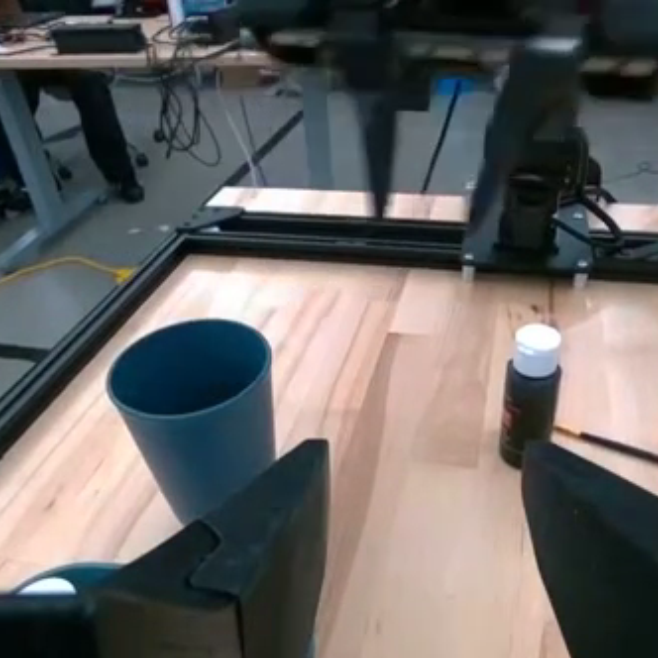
Relative to the jaws, the side-to-side position of the dark paint bottle at column 532, row 389 is 8.6 cm to the right.
In the photo, the dark blue round cup at column 189, row 379 is found to the left of the gripper.
The axial distance from the jaws to the dark blue round cup at column 189, row 379 is 25.3 cm.
The forward offset of the dark paint bottle at column 532, row 389 from the gripper's fingertips along the gripper's axis is 26.6 cm.
